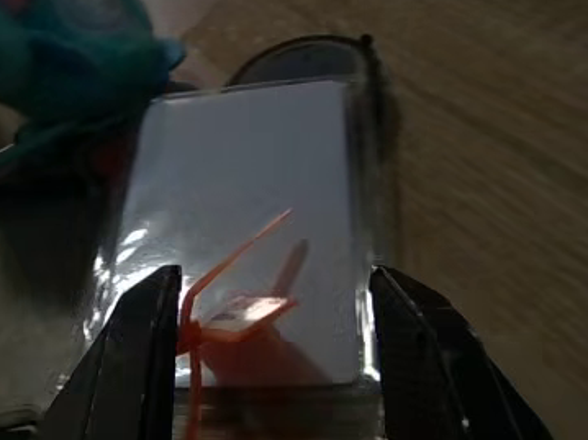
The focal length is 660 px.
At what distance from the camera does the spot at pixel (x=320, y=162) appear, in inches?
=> ~6.6 in
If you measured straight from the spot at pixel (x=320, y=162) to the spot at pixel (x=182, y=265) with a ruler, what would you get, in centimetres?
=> ~4.5 cm
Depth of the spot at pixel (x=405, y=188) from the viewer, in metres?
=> ~0.179 m
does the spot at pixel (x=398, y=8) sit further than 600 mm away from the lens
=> no
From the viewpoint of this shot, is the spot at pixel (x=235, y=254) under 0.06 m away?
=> no
